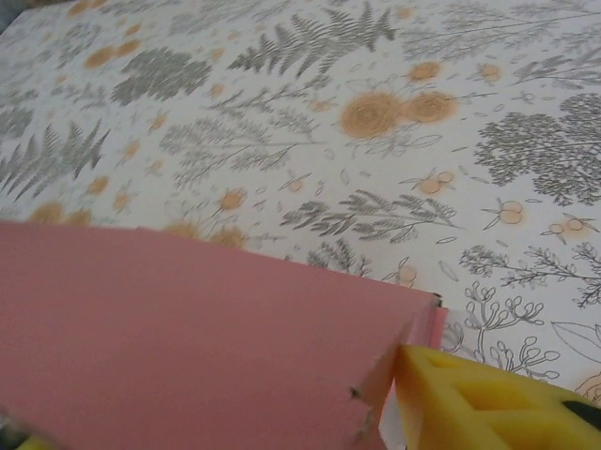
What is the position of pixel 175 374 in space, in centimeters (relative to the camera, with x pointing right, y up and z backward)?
(-2.6, -3.1, -7.5)

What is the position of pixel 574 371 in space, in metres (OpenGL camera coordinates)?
(0.120, -0.065, -0.161)

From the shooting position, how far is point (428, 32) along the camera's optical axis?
0.30 metres

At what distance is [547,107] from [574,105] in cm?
1.5

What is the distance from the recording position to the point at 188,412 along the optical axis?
2.50 inches

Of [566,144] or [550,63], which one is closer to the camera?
[566,144]

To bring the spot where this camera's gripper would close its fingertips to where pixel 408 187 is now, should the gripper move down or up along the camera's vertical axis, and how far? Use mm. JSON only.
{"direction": "up", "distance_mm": 59}

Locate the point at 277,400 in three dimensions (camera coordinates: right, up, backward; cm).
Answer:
(-0.5, -3.4, -7.0)

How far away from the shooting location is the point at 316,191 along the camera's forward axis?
25.0 cm

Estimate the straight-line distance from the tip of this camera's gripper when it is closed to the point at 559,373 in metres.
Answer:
0.14

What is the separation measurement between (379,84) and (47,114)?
0.37m

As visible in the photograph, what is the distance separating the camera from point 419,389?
3.04 inches

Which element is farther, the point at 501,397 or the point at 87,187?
the point at 87,187

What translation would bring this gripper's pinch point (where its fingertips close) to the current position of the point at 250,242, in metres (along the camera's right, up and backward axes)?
(-0.036, 0.024, -0.151)

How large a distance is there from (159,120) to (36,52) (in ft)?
1.06

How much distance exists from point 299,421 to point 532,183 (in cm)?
20.6

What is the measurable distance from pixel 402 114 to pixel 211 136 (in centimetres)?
15.6

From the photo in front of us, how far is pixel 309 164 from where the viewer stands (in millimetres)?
264

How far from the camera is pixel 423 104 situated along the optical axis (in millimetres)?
262

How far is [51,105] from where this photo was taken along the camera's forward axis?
0.42m

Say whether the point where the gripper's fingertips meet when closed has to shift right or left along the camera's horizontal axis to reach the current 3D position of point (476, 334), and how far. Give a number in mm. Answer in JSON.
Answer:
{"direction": "right", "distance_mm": 84}

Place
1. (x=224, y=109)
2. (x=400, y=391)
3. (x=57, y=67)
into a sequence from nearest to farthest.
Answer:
(x=400, y=391) → (x=224, y=109) → (x=57, y=67)

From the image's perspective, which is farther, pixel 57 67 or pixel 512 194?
pixel 57 67

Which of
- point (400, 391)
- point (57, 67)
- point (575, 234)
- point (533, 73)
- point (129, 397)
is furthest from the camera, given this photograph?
point (57, 67)

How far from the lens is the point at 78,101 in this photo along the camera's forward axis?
405 millimetres

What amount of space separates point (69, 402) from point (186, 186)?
0.24 metres

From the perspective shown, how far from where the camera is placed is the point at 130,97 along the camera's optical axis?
0.38 metres
